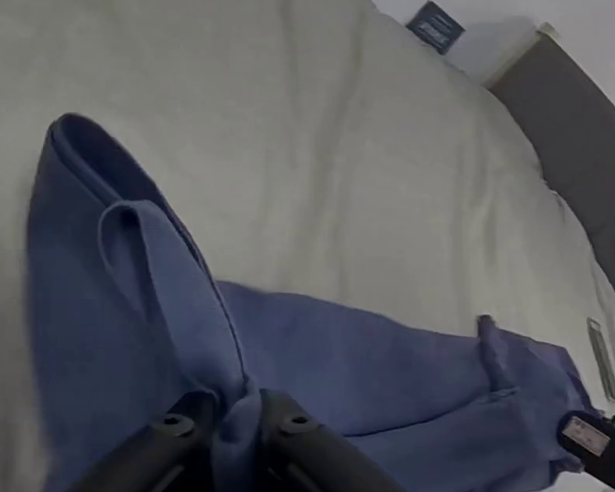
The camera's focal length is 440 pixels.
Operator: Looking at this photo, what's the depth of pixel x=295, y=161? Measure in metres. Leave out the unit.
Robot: 0.369
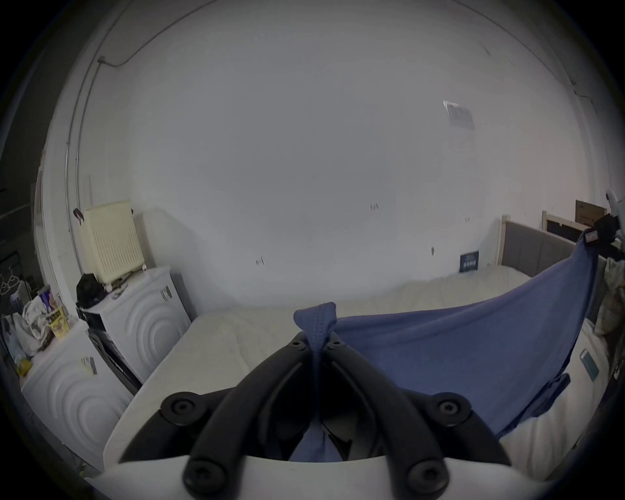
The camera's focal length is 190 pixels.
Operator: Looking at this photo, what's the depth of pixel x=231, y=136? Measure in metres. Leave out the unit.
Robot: 0.820
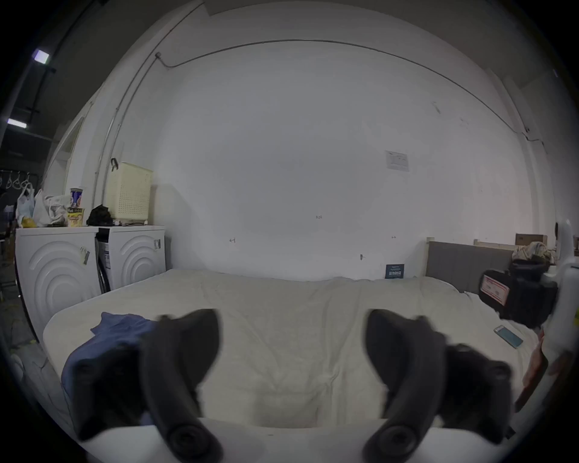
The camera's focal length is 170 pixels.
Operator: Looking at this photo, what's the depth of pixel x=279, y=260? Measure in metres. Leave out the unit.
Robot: 1.245
